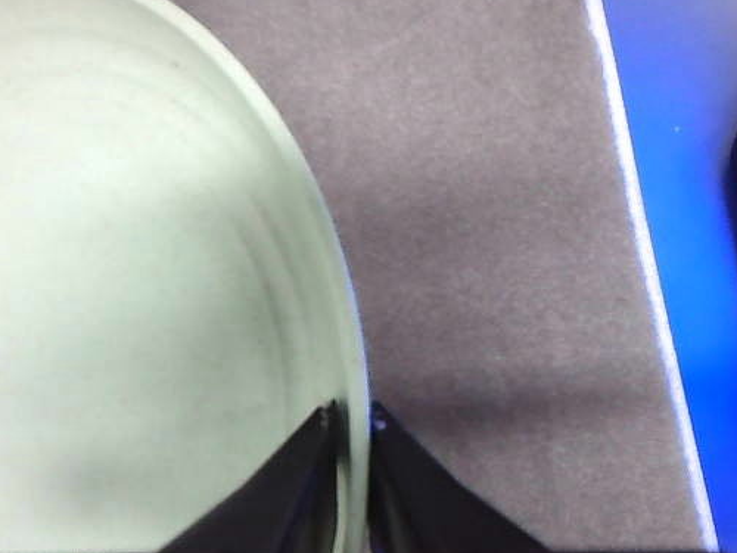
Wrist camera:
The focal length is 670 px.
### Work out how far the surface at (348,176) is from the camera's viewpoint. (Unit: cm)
29.4 cm

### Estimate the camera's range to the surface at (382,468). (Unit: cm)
10.2 cm

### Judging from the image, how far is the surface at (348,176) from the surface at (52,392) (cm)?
15.8 cm

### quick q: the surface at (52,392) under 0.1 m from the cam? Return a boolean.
false

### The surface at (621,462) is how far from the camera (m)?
0.244 m

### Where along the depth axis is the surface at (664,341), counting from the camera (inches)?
9.4 in

